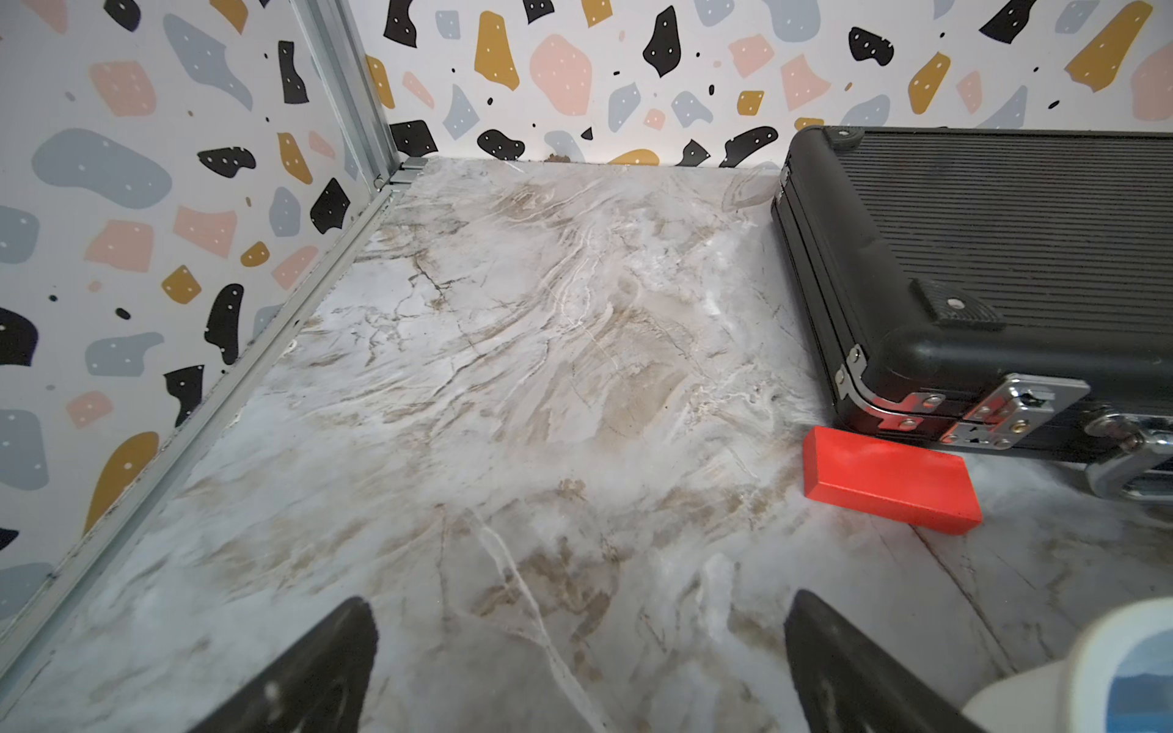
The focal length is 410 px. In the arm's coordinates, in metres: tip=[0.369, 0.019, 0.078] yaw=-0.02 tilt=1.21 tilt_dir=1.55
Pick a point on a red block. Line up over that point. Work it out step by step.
Red block: at (898, 482)
Where the gripper would land: (582, 669)
Error right in the image ≈ 0.130 m
Error up in the image ≈ 0.057 m
Image right, in the arm's axes = (cos(yaw), sin(yaw)) = (cos(-0.02), sin(-0.02)) = (1.000, -0.020)
Image up, in the arm's axes = (-sin(yaw), cos(yaw)) = (0.020, 1.000)
Move = error right · image right + error up · image up = 0.130 · (1.000, -0.020) + 0.057 · (0.020, 1.000) = (0.131, 0.054) m
New position = tip + move = (0.369, 0.019) + (0.131, 0.054) = (0.500, 0.073) m
Length of the move = √(0.131² + 0.054²) = 0.142 m
Lined up before moving (within 0.02 m)? 0.142 ≥ 0.02, so no
